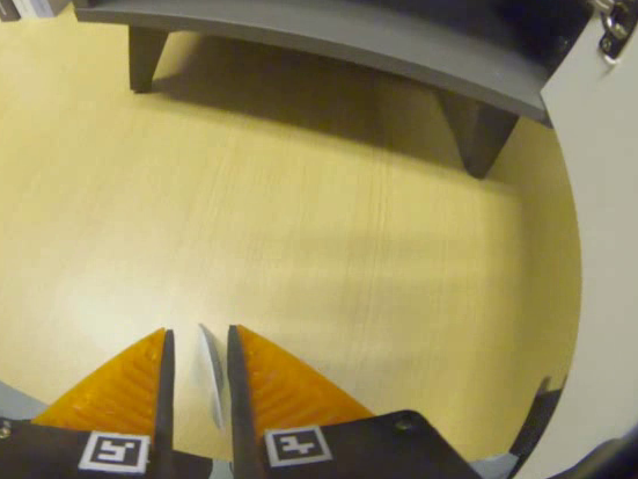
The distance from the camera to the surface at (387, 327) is 0.28 metres.
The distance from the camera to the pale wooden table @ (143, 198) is 0.27 metres.
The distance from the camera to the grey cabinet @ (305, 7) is 0.22 metres.
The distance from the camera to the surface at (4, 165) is 0.25 metres.
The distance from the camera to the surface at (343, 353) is 0.27 metres.
